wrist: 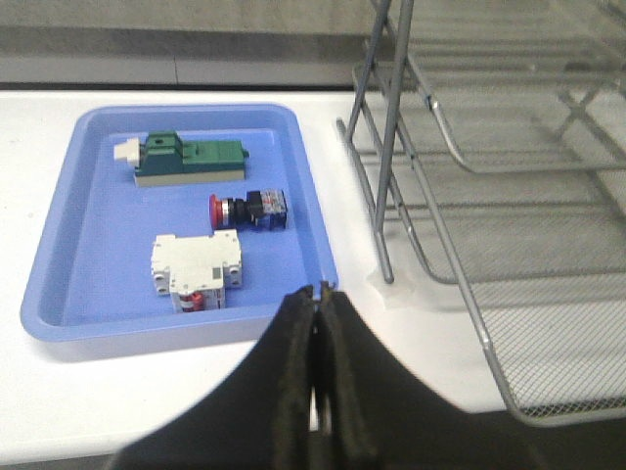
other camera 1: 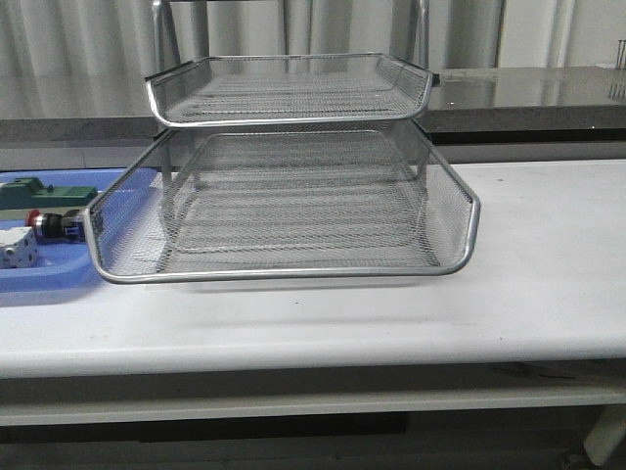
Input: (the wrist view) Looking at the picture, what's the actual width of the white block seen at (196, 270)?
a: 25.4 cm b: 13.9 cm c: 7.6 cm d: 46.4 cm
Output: c
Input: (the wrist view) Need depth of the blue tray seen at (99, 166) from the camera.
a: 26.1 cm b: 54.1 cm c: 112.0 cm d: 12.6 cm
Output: b
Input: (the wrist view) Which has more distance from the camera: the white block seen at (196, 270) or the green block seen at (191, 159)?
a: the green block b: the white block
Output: a
